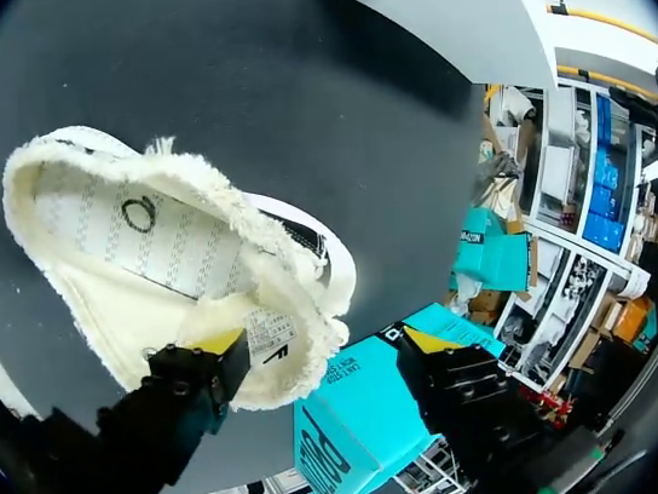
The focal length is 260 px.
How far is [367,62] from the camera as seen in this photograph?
18.6cm

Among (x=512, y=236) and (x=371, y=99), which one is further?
(x=512, y=236)

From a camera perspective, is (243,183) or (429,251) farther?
(429,251)

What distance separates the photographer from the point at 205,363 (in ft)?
0.234

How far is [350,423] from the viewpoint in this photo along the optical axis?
21.0 centimetres

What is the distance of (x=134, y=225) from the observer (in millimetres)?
127

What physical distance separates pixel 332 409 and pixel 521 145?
7.197 ft

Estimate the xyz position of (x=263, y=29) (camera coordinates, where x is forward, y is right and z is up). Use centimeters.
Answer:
(13.0, -4.7, 15.7)

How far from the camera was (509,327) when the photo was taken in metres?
1.702

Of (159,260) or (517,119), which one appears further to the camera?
(517,119)

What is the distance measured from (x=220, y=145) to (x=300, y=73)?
8.3cm

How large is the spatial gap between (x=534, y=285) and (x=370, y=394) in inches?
71.09

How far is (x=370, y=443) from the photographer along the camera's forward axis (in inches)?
7.37

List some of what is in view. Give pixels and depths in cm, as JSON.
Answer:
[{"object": "shoe", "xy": [168, 268], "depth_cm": 15.1}, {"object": "teal shoebox", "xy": [348, 420], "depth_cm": 21.3}]

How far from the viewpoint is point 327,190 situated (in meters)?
0.216

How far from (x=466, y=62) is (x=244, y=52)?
27.0cm

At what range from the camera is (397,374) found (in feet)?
0.895

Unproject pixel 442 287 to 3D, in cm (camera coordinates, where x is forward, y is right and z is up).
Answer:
(42.7, 20.6, -7.4)
